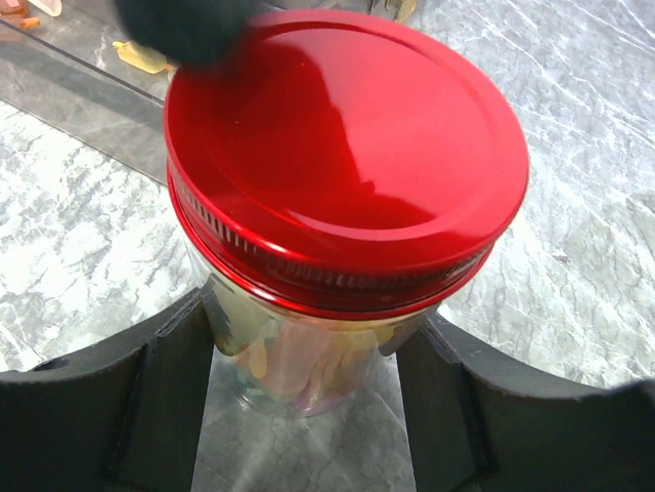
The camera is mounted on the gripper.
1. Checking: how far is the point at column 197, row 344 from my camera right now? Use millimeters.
Around 116mm.
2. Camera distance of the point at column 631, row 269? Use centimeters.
It's about 22.0cm away.
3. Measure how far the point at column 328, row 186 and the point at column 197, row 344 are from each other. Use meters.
Around 0.076m.
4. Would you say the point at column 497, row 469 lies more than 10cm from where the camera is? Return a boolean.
false
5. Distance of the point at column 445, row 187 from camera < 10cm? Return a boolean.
true
